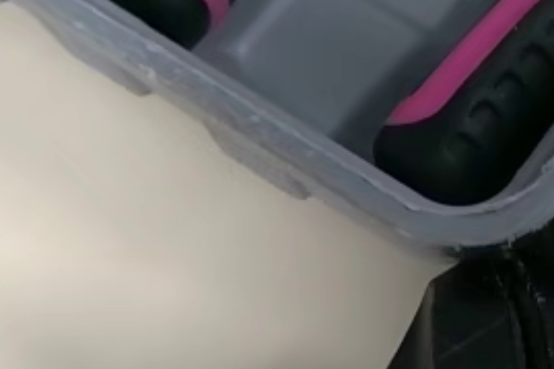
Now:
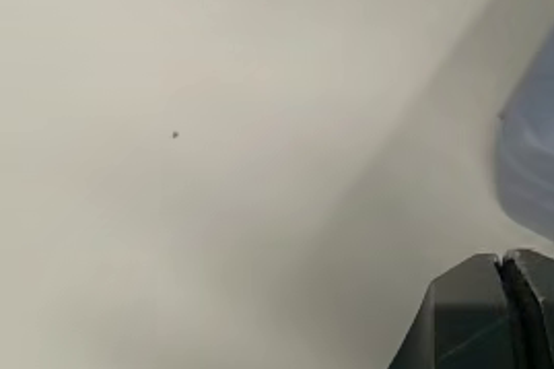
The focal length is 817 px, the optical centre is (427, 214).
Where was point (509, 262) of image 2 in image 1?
on the gripper
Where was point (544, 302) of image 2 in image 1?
on the gripper
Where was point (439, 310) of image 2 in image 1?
on the gripper
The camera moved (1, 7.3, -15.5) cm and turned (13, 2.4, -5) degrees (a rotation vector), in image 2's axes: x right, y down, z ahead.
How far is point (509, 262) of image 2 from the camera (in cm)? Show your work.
Match in image 1: it moves with the camera, so can't triangulate
Estimated depth ~ 9.0 cm
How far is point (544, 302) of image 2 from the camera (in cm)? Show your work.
Match in image 1: it moves with the camera, so can't triangulate
Estimated depth ~ 7.6 cm
